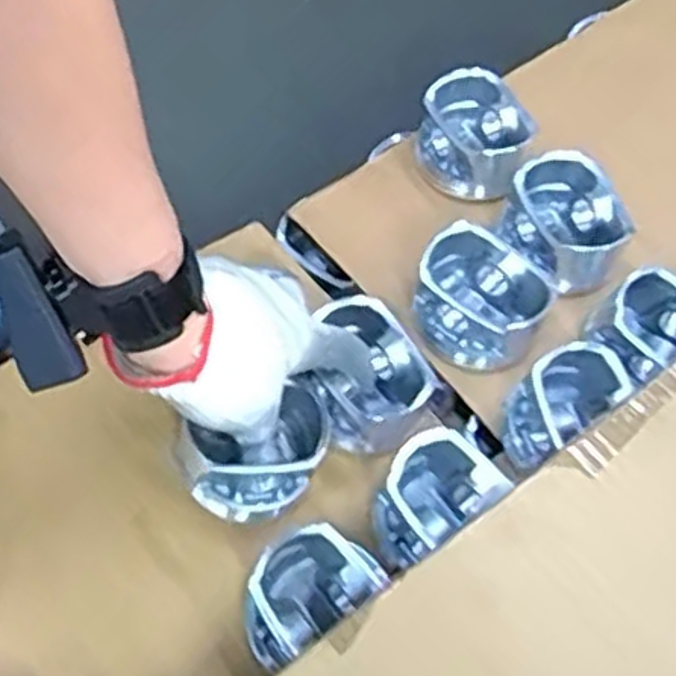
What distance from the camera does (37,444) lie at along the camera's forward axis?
1.741 ft

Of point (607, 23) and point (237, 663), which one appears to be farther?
point (607, 23)

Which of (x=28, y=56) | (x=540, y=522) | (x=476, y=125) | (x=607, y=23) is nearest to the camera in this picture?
(x=28, y=56)

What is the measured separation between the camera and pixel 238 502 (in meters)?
0.497

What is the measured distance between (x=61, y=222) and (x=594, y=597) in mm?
292

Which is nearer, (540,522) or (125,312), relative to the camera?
(125,312)

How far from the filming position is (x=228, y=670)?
1.600 feet

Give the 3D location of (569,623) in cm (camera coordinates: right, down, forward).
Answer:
(10.0, 12.6, 45.3)

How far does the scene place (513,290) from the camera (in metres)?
0.566

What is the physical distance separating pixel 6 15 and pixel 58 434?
0.970ft

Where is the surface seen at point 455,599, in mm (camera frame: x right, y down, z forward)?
(51, 117, 450)

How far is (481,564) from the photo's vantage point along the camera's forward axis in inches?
18.01

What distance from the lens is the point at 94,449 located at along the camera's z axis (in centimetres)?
53.2

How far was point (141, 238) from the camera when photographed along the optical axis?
36.4 centimetres

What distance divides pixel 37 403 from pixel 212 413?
0.166m

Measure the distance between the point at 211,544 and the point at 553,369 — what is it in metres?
0.214

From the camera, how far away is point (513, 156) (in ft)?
1.968

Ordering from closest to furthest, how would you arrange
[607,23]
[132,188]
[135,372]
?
[132,188] → [135,372] → [607,23]

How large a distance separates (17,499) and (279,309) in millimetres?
183

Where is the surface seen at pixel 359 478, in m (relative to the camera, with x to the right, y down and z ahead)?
(0.010, 0.076, 0.533)

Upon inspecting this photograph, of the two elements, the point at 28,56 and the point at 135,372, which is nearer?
the point at 28,56

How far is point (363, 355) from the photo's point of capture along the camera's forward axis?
1.707 feet

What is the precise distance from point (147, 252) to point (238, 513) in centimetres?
18.5
